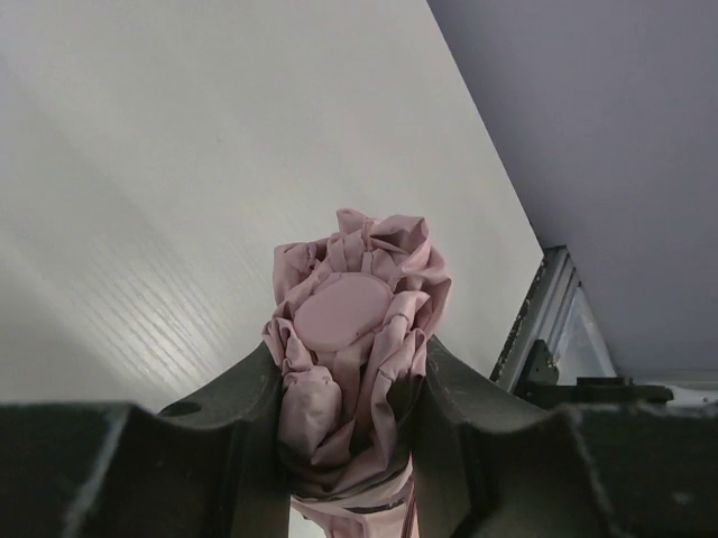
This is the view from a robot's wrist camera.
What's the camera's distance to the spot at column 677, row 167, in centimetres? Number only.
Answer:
59.5
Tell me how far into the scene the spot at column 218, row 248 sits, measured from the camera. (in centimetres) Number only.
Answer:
29.7
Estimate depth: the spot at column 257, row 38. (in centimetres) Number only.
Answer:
35.1
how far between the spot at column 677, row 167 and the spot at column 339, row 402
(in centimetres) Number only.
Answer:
67.9
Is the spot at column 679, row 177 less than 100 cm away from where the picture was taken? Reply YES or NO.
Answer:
YES.
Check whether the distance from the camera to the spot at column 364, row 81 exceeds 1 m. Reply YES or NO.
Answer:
NO.
